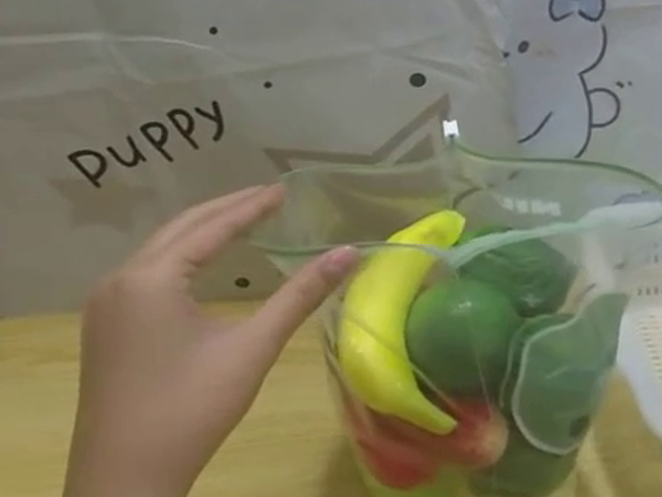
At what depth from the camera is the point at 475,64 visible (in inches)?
23.26

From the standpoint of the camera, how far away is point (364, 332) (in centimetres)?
40.1

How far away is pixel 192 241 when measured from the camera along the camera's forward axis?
325mm

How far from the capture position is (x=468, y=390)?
1.255 feet

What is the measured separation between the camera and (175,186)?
2.226 ft

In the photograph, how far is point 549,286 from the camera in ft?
1.432

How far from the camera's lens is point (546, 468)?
16.38 inches

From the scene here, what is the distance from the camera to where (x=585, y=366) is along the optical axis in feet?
1.290

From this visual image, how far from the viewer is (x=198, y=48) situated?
1.951 feet

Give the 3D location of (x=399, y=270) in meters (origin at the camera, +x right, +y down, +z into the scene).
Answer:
(0.039, 0.013, 0.425)
